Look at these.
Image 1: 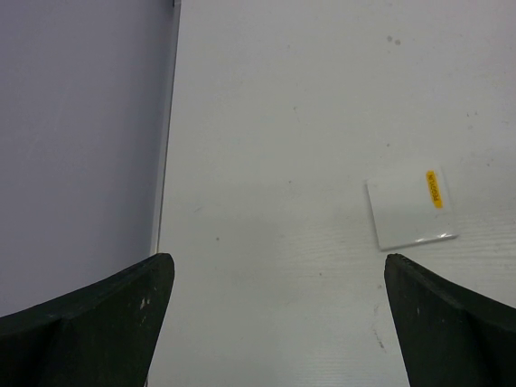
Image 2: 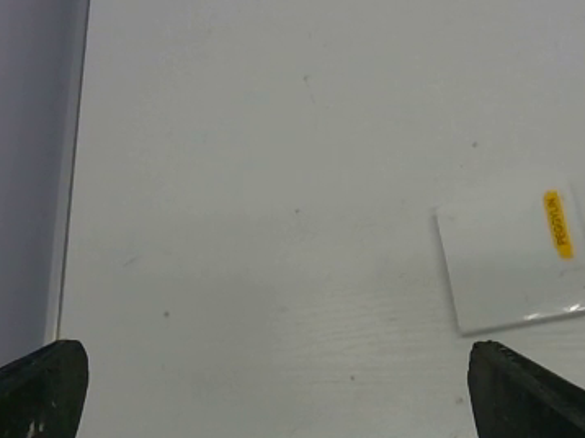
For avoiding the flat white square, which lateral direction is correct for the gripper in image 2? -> left
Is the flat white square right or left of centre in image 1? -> right
